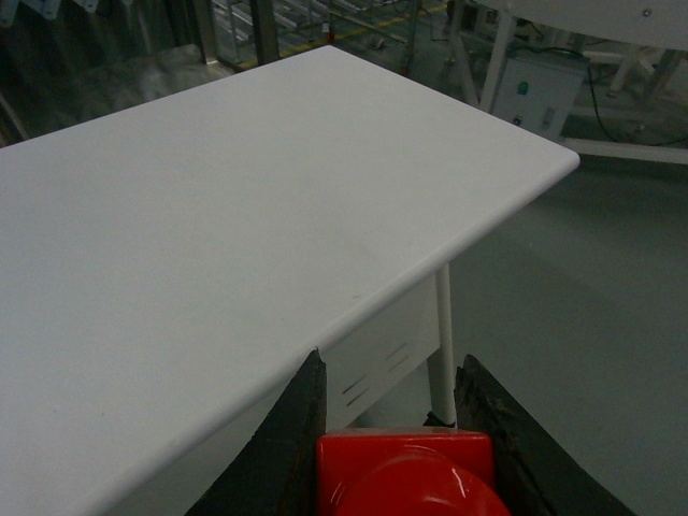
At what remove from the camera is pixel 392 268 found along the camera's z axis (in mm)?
399

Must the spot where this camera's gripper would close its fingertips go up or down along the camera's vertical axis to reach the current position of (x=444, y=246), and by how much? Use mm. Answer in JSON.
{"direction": "up", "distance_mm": 44}

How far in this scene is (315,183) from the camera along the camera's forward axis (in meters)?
0.50

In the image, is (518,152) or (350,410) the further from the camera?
(350,410)

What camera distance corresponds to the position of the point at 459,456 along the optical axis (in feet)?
0.26

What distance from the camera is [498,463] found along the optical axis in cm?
7.5

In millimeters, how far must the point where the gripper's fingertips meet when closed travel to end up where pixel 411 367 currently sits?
719

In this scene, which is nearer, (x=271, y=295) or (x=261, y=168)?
(x=271, y=295)

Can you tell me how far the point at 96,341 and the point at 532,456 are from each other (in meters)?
0.36

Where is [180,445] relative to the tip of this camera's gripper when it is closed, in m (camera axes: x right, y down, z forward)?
(-0.125, 0.098, 0.189)

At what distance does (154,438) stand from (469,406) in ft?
0.90

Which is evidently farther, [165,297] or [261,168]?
[261,168]

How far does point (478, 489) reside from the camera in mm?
64

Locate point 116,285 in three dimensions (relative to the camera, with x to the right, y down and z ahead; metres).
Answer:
(-0.212, 0.016, 0.388)

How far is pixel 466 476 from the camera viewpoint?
0.210 feet

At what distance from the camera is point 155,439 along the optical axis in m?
0.29

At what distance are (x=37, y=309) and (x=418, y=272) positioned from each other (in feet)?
1.10

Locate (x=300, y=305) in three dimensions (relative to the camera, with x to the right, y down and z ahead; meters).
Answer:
(-0.043, 0.032, 0.368)

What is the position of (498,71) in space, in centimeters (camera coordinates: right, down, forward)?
(50.6, -67.8, 147.4)

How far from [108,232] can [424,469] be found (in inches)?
18.03

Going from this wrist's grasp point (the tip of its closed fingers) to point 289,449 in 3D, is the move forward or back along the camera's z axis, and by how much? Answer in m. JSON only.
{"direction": "back", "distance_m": 0.033}

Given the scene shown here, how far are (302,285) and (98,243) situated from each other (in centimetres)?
21.6

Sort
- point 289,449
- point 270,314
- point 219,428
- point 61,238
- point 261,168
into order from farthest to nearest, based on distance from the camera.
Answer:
point 261,168, point 61,238, point 270,314, point 219,428, point 289,449

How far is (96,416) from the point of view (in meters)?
0.30

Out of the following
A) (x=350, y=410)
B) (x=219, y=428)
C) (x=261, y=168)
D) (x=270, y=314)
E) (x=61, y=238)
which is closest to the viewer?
(x=219, y=428)

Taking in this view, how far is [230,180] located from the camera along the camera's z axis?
50.0 cm

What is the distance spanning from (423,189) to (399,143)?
10.0cm
